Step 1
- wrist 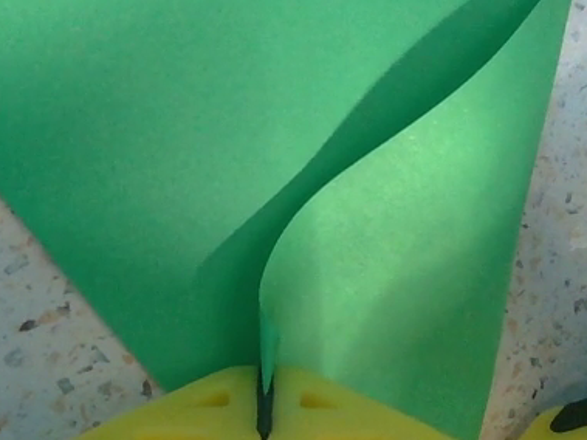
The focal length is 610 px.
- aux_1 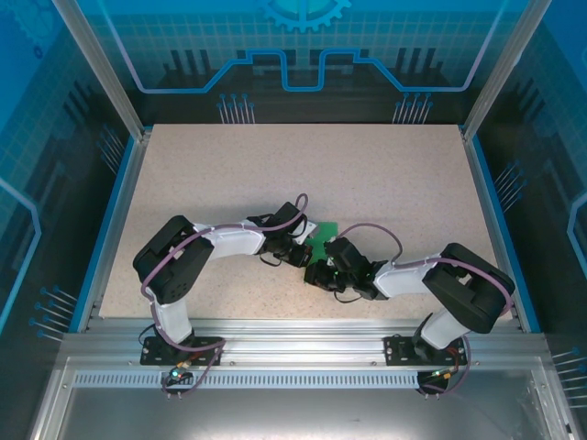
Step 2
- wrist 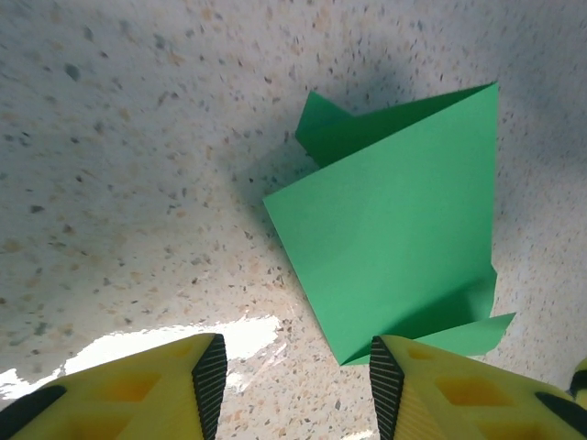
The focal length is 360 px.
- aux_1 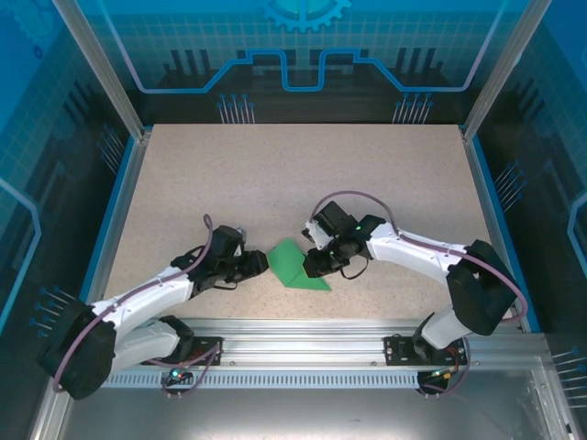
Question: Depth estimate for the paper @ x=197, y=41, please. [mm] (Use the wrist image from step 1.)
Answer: 84 mm

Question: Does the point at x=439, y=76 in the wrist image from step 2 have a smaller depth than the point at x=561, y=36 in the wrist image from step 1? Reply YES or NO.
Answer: NO

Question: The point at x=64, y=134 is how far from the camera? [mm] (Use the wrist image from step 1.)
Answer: 79 mm

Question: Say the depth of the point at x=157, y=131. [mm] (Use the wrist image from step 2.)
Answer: 114 mm

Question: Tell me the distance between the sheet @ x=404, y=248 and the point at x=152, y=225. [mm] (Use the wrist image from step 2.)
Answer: 101 mm

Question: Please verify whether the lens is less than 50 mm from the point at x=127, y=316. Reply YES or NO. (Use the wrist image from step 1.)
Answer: NO

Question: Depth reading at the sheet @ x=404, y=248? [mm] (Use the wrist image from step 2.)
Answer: 153 mm

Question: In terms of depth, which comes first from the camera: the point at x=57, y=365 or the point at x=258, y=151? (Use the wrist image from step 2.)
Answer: the point at x=57, y=365

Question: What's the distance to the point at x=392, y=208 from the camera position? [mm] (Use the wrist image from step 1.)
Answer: 98 mm

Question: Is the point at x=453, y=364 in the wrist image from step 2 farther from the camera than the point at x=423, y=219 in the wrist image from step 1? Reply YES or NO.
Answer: NO

